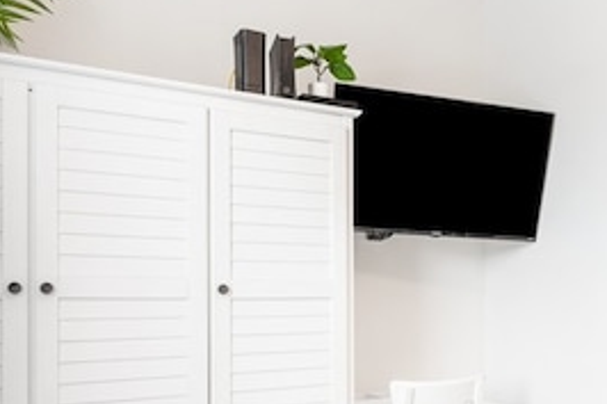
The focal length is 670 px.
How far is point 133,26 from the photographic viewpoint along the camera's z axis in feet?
8.66

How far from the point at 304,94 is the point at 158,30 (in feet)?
2.17

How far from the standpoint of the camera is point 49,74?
1.98 meters

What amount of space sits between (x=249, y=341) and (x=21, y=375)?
62 centimetres

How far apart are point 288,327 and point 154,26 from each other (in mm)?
1246

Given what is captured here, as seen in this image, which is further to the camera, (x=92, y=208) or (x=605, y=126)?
(x=605, y=126)

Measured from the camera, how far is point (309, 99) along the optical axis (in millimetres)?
2352

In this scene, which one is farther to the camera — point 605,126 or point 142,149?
point 605,126

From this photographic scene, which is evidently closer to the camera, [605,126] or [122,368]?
[122,368]

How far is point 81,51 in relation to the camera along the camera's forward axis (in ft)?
8.39

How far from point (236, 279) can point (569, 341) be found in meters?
1.40

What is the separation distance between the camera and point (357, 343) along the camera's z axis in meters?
2.77

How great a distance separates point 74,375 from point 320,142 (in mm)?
1027

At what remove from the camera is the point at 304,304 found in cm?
217

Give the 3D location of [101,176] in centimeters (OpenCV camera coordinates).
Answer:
(-54, -5, 199)

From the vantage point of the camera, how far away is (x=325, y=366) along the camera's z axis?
2.17 meters

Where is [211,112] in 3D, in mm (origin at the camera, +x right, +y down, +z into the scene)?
(-260, -249, 2130)

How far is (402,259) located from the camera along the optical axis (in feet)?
9.62

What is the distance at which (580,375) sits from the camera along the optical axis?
8.14ft

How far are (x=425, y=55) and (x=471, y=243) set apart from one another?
876mm

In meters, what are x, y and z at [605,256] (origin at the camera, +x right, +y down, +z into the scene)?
(1.16, 0.21, 2.44)
